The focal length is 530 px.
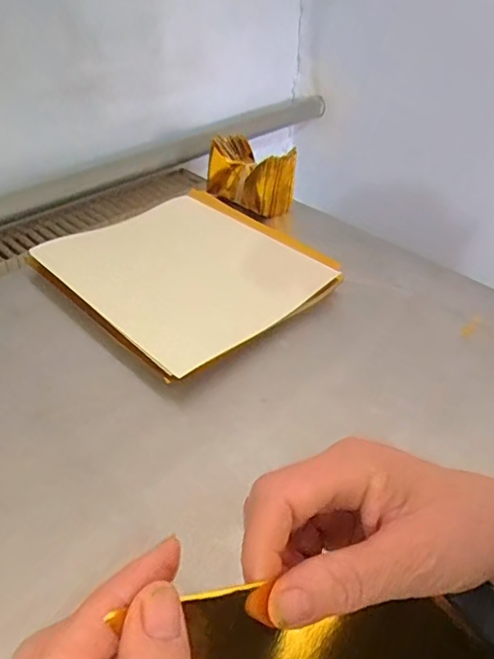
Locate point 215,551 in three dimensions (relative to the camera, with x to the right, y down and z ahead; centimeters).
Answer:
(-2.1, 14.2, 34.1)

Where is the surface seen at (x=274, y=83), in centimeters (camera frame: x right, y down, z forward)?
(4.7, -42.4, 90.1)

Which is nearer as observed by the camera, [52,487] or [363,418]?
[52,487]

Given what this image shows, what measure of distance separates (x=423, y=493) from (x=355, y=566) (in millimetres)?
45

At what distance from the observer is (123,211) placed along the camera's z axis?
0.689 meters

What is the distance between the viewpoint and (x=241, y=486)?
37.8 cm

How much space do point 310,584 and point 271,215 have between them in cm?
52.4

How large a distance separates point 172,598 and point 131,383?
0.308 m

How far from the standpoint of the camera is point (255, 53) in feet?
2.859

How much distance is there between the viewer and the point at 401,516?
0.216 meters

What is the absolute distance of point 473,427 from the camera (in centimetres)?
42.8

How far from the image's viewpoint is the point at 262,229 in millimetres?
601

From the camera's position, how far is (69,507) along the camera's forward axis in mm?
365

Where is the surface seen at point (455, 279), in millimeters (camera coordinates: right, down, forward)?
(226, -54, 566)

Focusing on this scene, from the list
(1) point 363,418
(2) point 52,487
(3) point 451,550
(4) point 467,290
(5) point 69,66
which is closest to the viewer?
(3) point 451,550

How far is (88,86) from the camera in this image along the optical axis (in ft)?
2.096

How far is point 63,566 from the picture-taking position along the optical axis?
335 mm

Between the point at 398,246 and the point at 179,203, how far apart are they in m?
0.271

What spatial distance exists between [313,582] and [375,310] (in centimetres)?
37.5

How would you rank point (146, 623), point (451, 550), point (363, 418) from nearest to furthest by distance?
point (146, 623)
point (451, 550)
point (363, 418)

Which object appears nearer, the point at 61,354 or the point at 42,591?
the point at 42,591

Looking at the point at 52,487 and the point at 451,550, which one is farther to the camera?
the point at 52,487

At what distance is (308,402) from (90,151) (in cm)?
45.3
